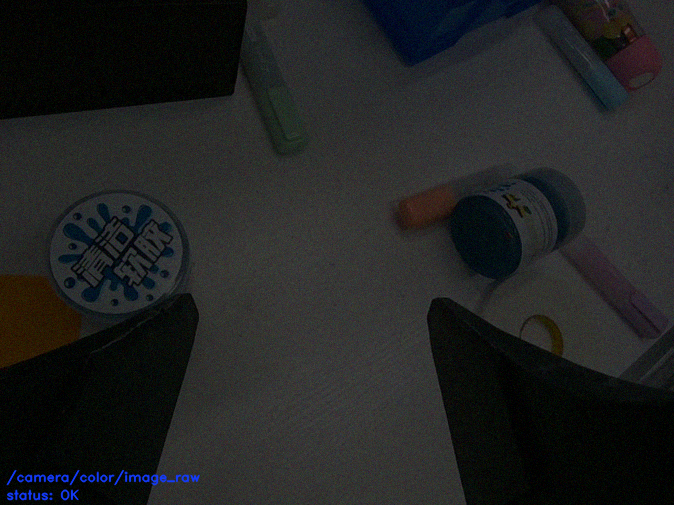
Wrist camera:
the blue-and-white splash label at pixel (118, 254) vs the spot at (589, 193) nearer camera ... The blue-and-white splash label at pixel (118, 254)
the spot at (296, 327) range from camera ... 287 mm
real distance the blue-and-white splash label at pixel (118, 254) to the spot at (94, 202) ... 28 mm
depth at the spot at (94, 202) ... 199 mm
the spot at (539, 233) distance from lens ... 287 mm
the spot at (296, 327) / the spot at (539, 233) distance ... 173 mm
